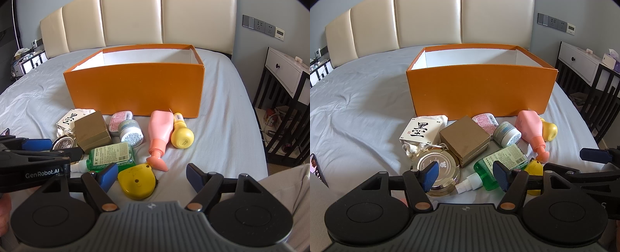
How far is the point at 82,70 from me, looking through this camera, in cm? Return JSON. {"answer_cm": 24.7}
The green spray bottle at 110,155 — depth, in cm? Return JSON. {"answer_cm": 21.7}
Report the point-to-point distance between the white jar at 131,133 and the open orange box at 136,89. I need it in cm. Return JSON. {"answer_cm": 8.8}
